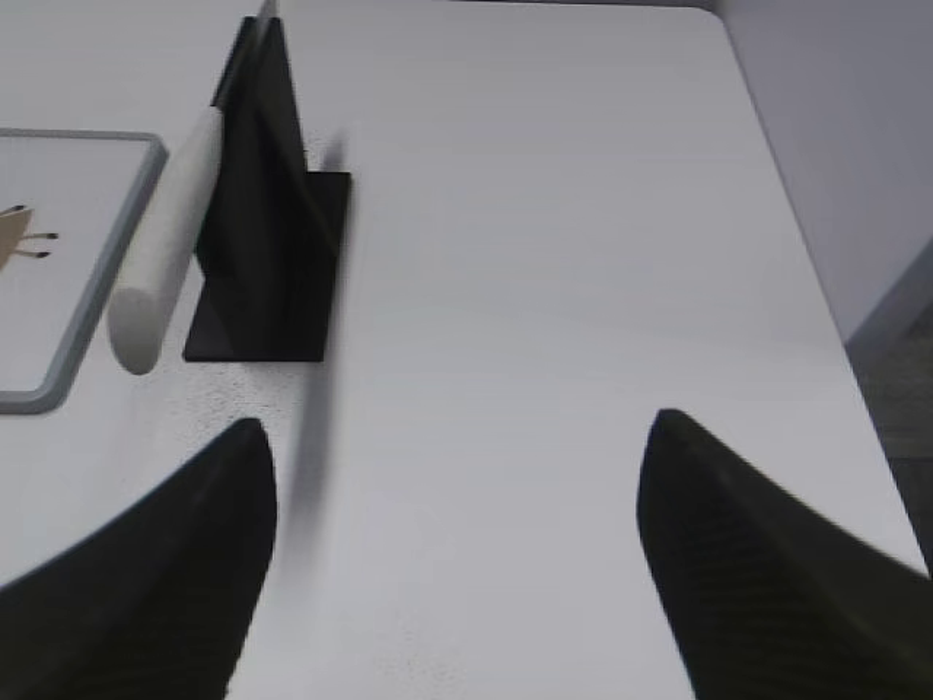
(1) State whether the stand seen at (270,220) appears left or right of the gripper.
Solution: left
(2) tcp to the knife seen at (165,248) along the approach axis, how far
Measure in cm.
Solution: 15.7 cm
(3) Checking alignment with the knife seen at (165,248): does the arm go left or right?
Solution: left
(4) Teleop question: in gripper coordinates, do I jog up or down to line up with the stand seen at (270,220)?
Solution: down
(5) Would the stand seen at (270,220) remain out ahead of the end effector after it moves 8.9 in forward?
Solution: yes
